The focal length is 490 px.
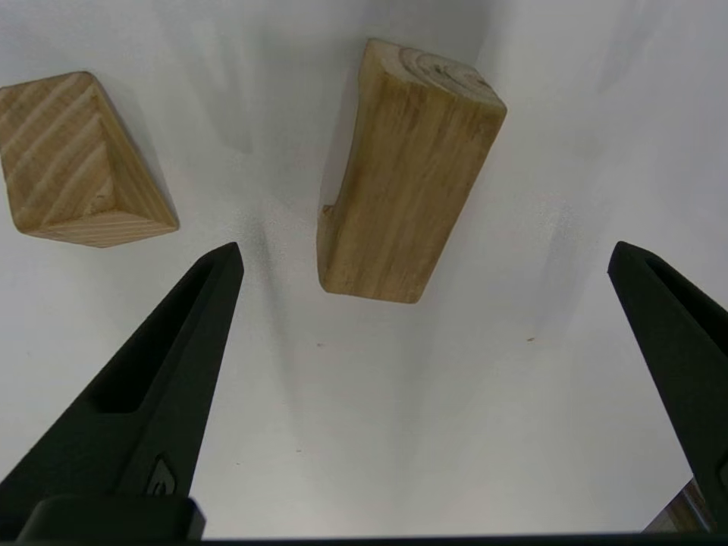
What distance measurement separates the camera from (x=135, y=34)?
0.389 feet

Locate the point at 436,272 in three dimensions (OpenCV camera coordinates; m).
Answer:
(0.027, 0.000, 0.178)

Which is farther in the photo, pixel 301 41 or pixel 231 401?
pixel 231 401

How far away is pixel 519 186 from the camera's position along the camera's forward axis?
157mm

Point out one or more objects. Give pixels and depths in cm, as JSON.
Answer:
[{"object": "triangular block", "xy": [75, 163], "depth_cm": 12.1}, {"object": "arched block", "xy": [409, 171], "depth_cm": 11.4}]

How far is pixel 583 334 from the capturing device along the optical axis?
8.32 inches

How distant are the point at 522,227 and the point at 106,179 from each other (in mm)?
126

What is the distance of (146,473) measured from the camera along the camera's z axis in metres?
0.073

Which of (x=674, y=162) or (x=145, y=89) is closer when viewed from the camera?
(x=145, y=89)

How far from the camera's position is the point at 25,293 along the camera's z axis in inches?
6.52

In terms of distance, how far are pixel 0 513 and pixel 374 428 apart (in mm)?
192

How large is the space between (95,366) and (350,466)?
138 millimetres

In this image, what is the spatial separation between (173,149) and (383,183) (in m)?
0.062

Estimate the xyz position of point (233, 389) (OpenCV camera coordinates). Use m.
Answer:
(-0.054, 0.049, 0.210)

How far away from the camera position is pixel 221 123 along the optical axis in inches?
5.29

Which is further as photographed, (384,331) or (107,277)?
(384,331)

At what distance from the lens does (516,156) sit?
0.149m

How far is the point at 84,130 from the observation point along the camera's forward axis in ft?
0.400
